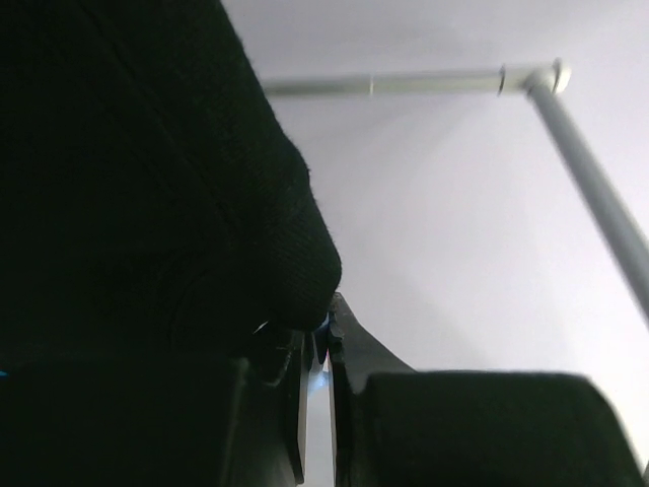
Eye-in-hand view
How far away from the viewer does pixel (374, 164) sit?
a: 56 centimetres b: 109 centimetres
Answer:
a
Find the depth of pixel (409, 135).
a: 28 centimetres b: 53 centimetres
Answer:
b
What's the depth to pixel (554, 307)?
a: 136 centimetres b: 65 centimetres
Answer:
b
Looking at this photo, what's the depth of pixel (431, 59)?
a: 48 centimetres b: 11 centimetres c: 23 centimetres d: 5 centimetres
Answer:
a
